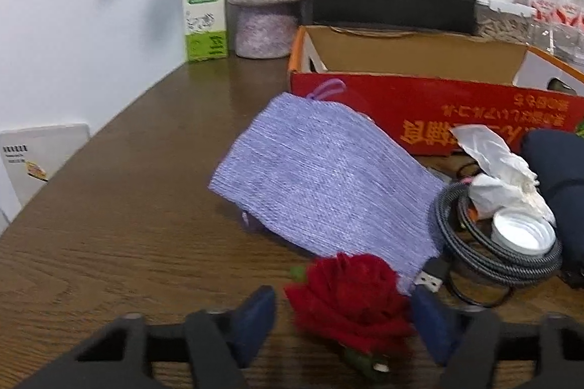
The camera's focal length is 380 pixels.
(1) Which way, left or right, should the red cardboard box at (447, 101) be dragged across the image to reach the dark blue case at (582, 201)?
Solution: Right
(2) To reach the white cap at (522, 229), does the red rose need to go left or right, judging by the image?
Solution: Right
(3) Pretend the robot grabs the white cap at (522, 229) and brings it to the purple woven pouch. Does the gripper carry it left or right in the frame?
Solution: Left
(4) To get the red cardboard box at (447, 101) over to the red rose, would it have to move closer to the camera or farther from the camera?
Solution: Closer
